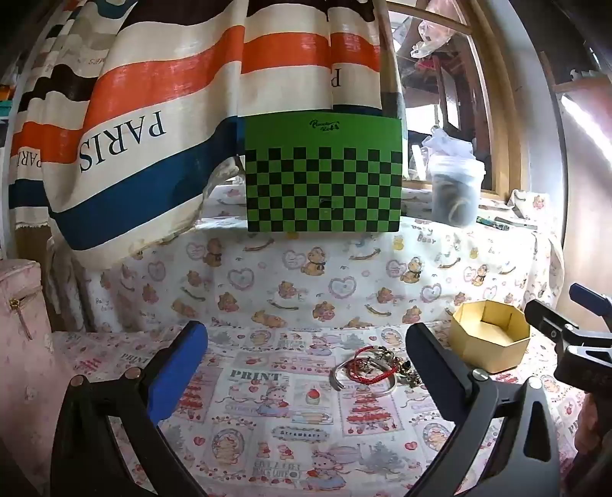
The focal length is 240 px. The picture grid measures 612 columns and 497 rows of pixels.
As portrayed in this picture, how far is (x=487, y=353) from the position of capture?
0.186m

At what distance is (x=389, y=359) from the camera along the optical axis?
244 mm

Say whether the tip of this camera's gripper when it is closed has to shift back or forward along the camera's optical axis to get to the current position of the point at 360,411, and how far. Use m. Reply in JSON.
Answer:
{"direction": "forward", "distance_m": 0.044}

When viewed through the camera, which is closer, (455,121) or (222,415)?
(222,415)

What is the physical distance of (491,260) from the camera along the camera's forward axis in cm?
27.7

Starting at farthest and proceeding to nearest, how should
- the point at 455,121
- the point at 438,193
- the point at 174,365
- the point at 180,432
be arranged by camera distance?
the point at 455,121 > the point at 438,193 > the point at 180,432 > the point at 174,365

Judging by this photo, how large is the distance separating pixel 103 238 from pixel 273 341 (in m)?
0.260

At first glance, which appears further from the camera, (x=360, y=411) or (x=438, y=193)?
(x=438, y=193)

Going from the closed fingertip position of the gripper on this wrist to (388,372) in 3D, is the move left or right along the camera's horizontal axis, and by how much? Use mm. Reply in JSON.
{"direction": "right", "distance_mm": 89}

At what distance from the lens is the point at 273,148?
0.743 feet

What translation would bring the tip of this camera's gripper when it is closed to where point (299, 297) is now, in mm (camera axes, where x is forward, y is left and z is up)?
(171, 6, -20)

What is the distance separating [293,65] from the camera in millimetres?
271

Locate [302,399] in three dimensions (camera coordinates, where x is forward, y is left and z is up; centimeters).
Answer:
(19.0, 0.2, -13.5)

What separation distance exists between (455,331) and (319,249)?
206 mm

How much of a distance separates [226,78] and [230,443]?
14.57 inches

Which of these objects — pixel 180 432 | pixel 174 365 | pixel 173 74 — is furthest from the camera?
pixel 173 74

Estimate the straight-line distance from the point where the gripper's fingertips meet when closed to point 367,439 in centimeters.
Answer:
12.6

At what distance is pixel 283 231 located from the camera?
10.92 inches

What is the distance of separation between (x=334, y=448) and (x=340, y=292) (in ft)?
0.638

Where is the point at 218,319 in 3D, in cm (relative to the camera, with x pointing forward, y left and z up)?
(31.5, 12.4, -9.2)

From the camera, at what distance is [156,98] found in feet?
0.658

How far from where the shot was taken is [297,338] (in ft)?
0.941

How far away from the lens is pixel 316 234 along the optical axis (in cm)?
27.7

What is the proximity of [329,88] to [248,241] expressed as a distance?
27.1 cm

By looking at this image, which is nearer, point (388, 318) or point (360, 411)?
point (360, 411)

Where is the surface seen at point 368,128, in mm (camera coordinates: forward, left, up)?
(216, -68, 135)

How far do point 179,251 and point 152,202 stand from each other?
0.250 ft
